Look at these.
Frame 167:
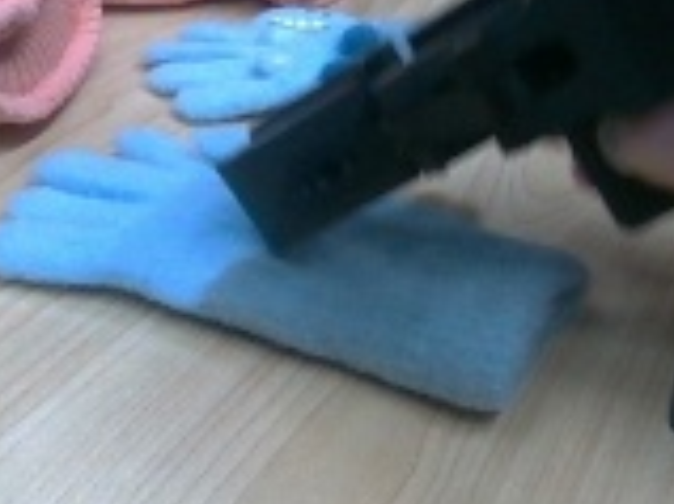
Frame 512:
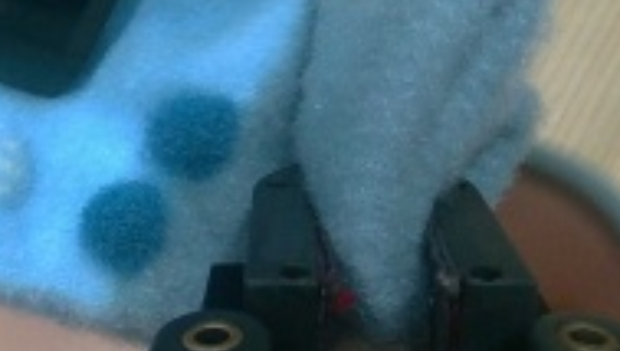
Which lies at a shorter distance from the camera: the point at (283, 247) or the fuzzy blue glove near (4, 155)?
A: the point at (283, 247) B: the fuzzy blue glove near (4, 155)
A
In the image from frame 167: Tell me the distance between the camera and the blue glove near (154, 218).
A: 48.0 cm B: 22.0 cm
B
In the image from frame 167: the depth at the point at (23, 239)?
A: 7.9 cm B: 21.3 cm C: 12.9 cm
B
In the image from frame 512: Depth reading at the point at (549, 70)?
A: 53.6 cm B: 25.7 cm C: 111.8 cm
B
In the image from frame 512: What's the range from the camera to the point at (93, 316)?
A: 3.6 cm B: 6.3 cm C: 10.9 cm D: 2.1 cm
C
